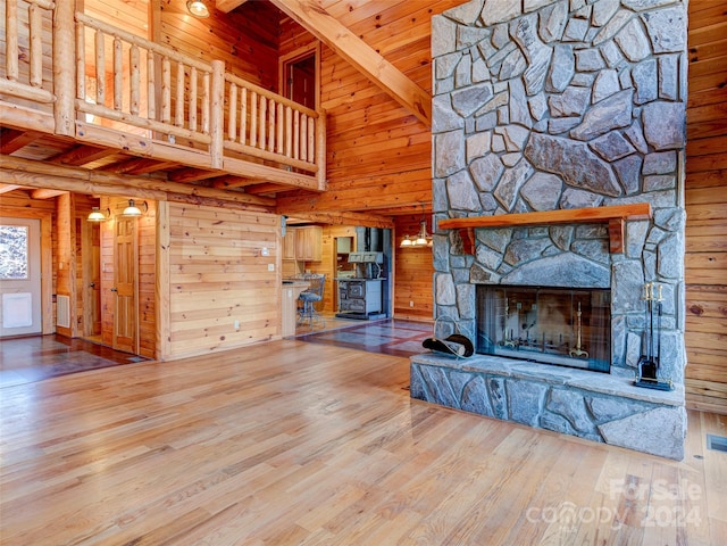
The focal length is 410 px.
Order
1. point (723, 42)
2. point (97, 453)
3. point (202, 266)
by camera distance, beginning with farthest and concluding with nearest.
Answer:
point (202, 266)
point (723, 42)
point (97, 453)

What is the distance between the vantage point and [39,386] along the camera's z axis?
413 cm

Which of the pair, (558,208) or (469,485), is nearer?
(469,485)

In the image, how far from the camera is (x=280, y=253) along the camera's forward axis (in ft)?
22.2

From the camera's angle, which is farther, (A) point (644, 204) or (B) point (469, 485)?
(A) point (644, 204)

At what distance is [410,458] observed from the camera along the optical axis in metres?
2.61

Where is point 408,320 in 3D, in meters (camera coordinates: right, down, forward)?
(1.01, 1.06, 9.16)

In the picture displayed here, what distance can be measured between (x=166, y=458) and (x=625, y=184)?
369cm

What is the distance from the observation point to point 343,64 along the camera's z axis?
5.60m

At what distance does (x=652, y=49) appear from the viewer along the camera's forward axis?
2.89 meters

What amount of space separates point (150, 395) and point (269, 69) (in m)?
5.30

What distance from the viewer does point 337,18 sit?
4.73 metres

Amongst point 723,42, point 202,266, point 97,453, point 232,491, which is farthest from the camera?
point 202,266

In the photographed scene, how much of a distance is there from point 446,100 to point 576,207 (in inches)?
62.2

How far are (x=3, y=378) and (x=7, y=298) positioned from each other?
132 inches

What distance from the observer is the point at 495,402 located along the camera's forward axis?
329cm

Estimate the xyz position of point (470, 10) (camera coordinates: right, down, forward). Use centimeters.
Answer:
(97, -237, 368)

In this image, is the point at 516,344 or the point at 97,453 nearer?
the point at 97,453

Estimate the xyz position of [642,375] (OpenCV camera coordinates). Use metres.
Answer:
(1.96, 0.72, 2.86)

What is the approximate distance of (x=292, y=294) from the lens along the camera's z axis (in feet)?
23.2

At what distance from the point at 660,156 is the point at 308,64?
19.2ft

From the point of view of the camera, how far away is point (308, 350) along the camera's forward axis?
5832 millimetres

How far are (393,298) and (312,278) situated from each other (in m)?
1.96
